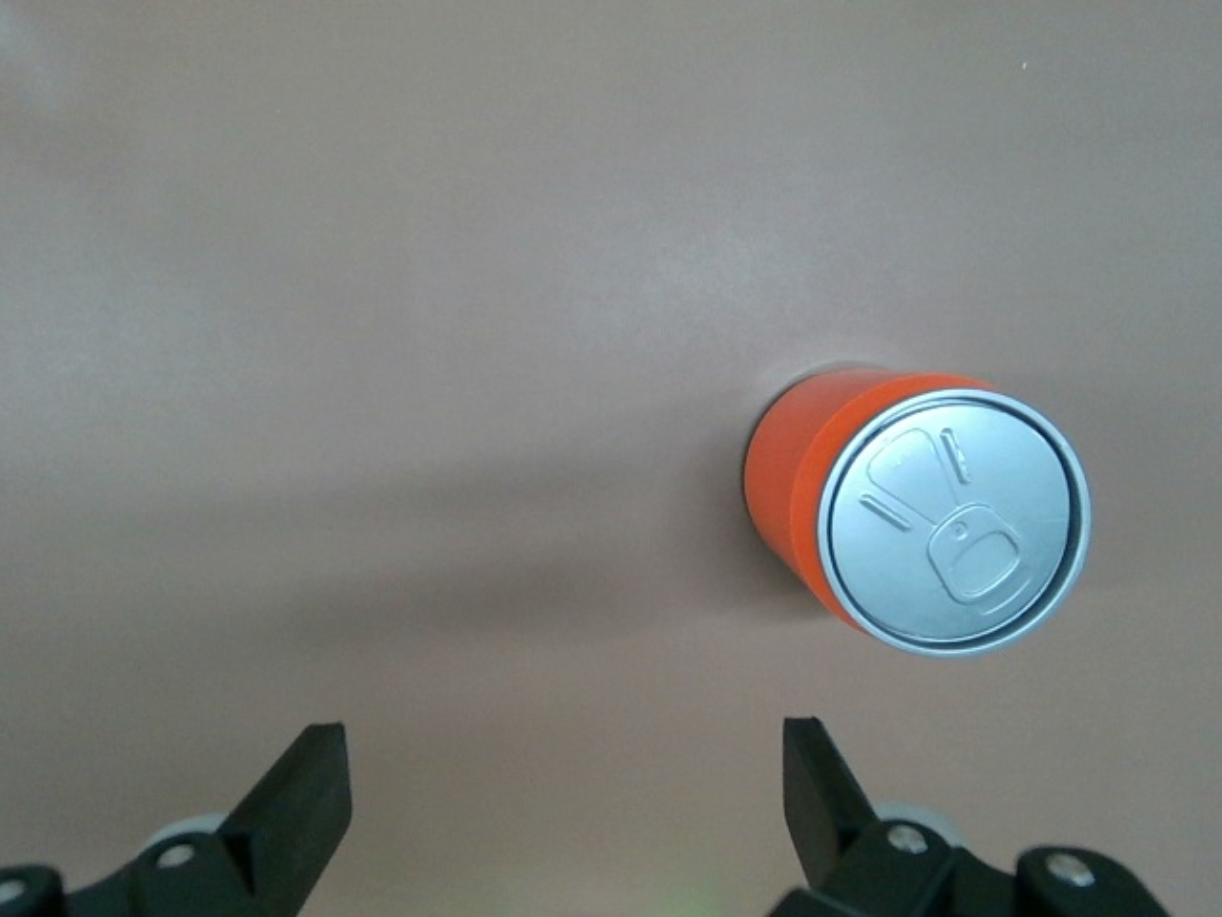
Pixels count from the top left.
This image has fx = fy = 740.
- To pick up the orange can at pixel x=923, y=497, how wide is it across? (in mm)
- ~161 millimeters.
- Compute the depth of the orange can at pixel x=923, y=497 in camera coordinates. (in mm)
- ~436 millimeters.
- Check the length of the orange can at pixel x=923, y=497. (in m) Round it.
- ~0.24 meters.
